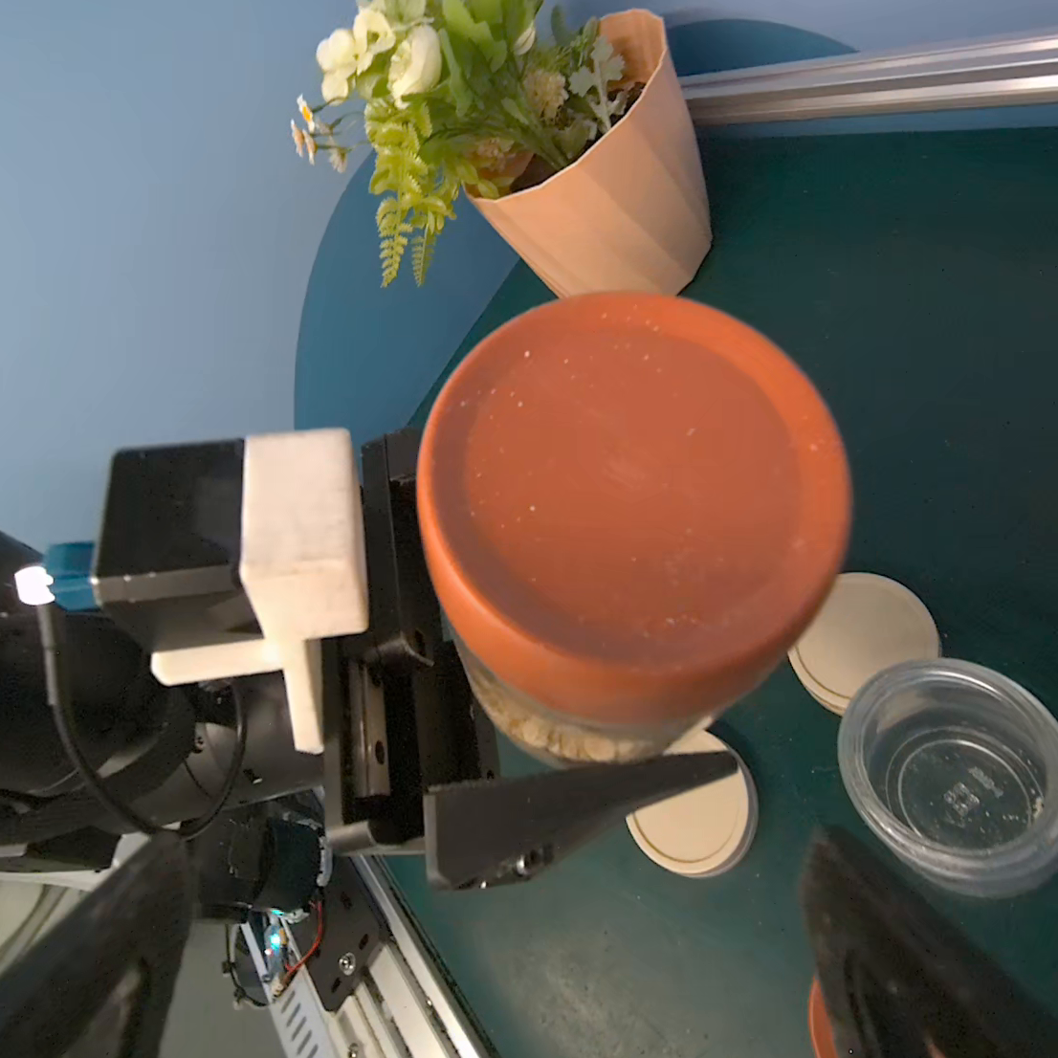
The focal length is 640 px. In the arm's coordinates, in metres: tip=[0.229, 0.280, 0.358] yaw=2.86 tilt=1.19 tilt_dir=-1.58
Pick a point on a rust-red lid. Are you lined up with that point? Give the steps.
Rust-red lid: pixel (634, 469)
Spot straight below the gripper: (863, 986)
Error right in the picture ≈ 0.035 m (as if seen from straight overhead; perspective puts the point's pixel left of the landing spot)
Error up in the picture ≈ 0.049 m
Picture right, in the arm's axes = (cos(yaw), sin(yaw)) = (cos(2.86), sin(2.86)) = (-0.961, 0.278)
Picture up, in the arm's axes = (-sin(yaw), cos(yaw)) = (-0.278, -0.961)
Move = error right * picture right + error up * picture up = 0.035 * (-0.961, 0.278) + 0.049 * (-0.278, -0.961) = (-0.047, -0.037) m
Goal = tip + move = (0.229, 0.280) + (-0.047, -0.037) = (0.182, 0.243) m
Distance to move = sqrt((-0.047)^2 + (-0.037)^2) = 0.060 m
Lined up (within 0.02 m)? 0.060 >= 0.02, so no
